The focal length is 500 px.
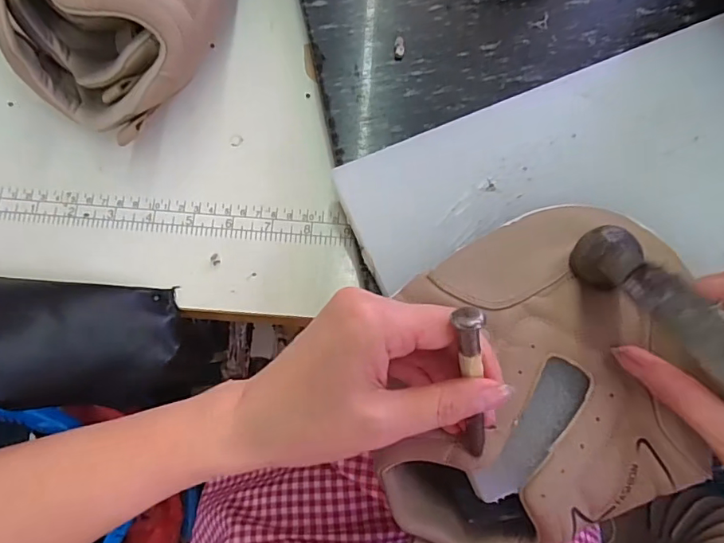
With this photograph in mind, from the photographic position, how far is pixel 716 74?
31.8 cm

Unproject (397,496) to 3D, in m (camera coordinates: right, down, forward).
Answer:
(0.019, 0.123, 0.276)

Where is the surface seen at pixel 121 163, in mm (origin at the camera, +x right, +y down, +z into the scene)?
(-159, -71, 325)

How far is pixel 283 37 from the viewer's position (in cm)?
35.3

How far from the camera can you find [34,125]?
32.4cm

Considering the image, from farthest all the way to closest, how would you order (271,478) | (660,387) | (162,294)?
1. (271,478)
2. (162,294)
3. (660,387)

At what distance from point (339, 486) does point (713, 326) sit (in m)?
0.298

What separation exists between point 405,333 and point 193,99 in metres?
0.233

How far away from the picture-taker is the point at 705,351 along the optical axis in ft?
0.619

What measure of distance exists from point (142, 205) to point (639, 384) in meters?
0.301

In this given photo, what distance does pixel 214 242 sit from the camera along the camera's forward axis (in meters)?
0.314

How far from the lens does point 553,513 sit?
249mm

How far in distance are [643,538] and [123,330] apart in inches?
29.10

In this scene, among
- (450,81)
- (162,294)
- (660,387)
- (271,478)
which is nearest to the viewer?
(660,387)

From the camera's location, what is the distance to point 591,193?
299mm

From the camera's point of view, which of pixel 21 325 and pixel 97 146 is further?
pixel 97 146

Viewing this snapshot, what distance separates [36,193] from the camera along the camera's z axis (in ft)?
1.029

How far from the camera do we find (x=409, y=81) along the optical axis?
33.0 cm

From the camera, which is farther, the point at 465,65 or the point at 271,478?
the point at 271,478

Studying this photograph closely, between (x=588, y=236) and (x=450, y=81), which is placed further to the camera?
(x=450, y=81)

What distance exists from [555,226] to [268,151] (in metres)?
0.184

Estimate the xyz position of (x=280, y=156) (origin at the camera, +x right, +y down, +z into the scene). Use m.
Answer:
(-0.055, -0.077, 0.333)

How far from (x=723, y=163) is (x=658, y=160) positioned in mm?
37
